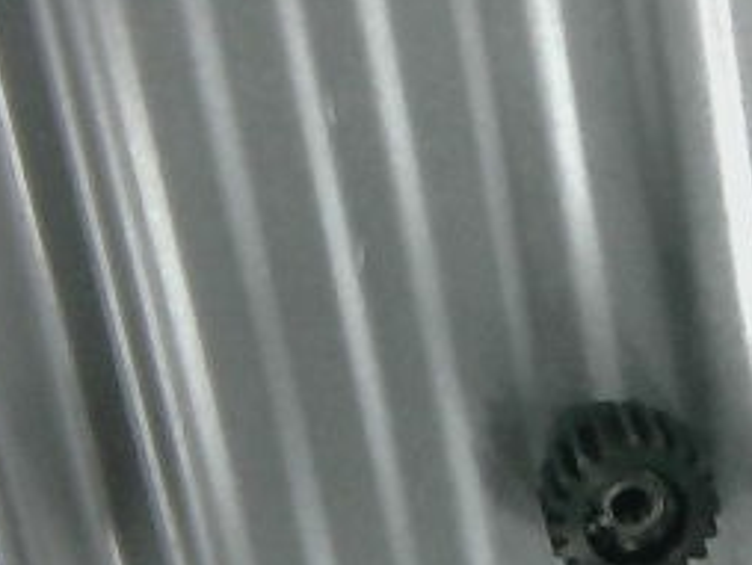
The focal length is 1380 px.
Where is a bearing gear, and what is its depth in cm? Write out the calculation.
Position in the image: (629, 501)
Edge pixels: (540, 499), (717, 499)
Apparent span = 717 - 540 = 177 px
Actual span ≈ 2.2 cm
Depth = focal length * actual span / apparent span = 1380 * 2.2 / 177 = 17.2 cm
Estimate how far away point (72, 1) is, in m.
0.161
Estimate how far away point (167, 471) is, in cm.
17.4
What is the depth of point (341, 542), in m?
0.178
